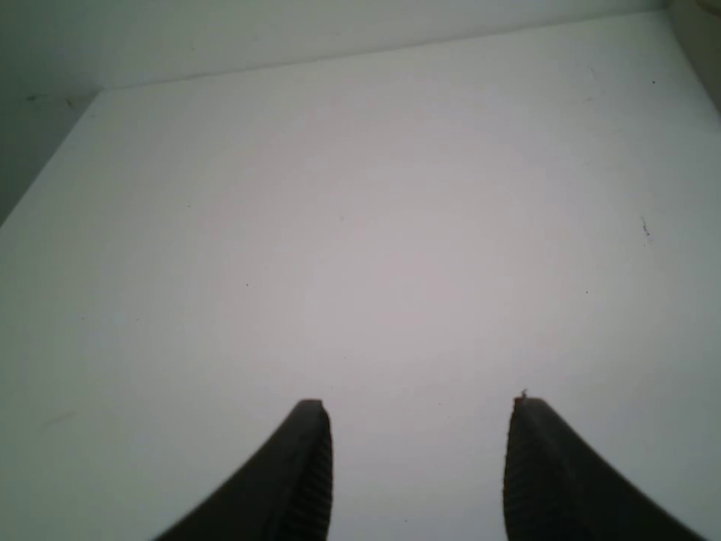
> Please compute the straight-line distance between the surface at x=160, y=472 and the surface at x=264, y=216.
approximately 172 millimetres
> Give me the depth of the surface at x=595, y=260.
approximately 329 millimetres
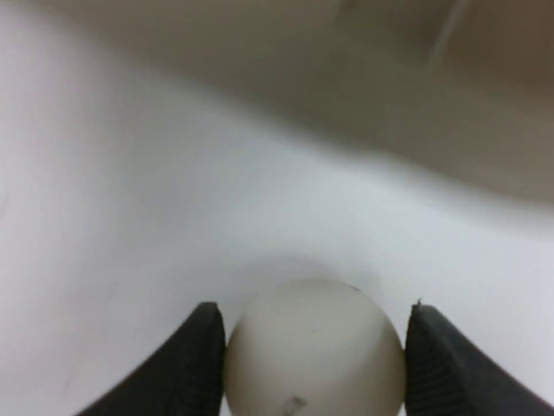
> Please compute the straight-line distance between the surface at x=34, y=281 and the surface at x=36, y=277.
approximately 1 millimetre
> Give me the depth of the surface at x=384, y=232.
approximately 142 millimetres
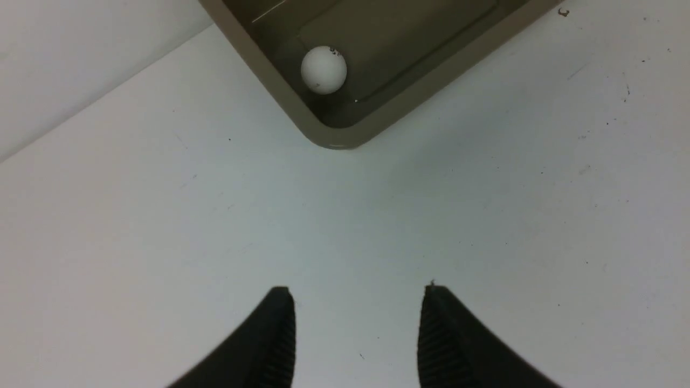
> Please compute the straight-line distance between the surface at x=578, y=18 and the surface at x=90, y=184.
approximately 464 millimetres
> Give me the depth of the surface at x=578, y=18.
approximately 455 millimetres
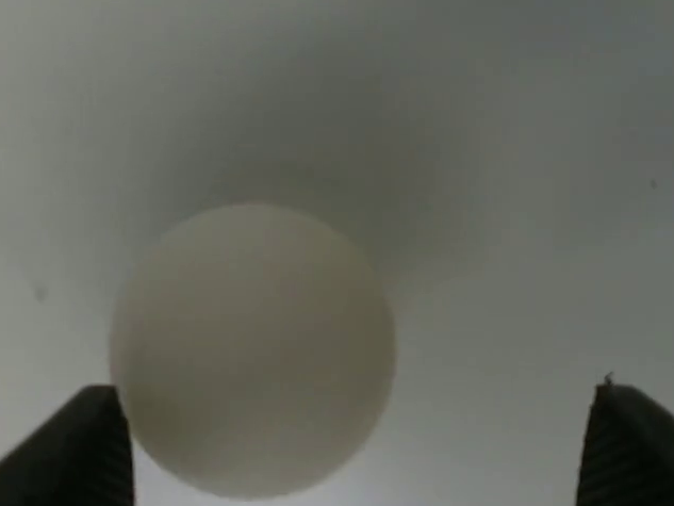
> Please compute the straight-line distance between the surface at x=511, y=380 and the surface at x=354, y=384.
approximately 36 millimetres
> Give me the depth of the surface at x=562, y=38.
approximately 145 millimetres
